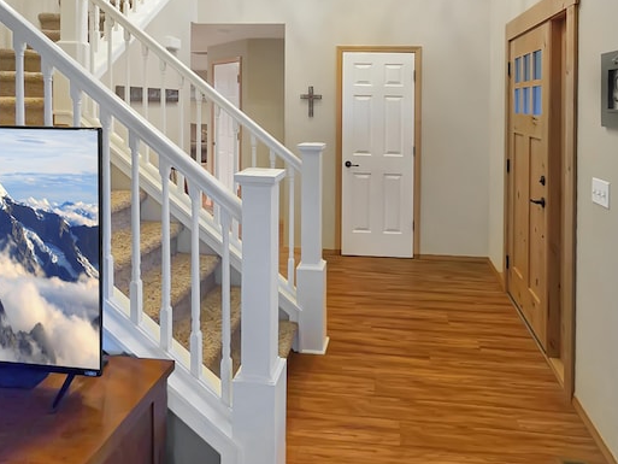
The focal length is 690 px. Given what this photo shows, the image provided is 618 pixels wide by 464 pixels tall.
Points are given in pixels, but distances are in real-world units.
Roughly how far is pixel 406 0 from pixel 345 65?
32.0 inches

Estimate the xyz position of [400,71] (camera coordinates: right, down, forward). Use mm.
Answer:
(856, -1500, 6436)

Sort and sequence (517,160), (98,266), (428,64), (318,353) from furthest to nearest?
(428,64) > (517,160) > (318,353) > (98,266)

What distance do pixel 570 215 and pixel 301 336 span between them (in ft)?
5.15

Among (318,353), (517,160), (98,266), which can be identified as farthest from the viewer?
(517,160)

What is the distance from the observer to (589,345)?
3070 mm

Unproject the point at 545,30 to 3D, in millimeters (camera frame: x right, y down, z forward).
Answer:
(1358, -1158, 3967)

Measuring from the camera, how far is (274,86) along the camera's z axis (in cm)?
844

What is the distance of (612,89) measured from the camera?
273cm

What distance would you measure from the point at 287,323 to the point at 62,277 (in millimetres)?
2109

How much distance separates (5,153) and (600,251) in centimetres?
233

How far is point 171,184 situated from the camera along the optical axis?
3.90 meters

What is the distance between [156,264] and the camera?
11.5 ft

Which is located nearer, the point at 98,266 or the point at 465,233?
the point at 98,266

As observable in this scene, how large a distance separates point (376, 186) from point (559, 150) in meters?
2.79

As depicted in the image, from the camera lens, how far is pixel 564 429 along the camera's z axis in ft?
9.96

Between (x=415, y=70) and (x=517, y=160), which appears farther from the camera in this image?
(x=415, y=70)

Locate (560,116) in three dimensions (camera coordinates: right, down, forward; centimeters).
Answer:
(140, -65, 386)

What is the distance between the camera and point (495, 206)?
6006mm

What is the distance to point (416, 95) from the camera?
21.1 feet

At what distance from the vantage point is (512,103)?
5170 mm

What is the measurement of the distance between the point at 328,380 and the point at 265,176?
1.73m

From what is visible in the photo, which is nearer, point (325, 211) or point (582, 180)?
point (582, 180)
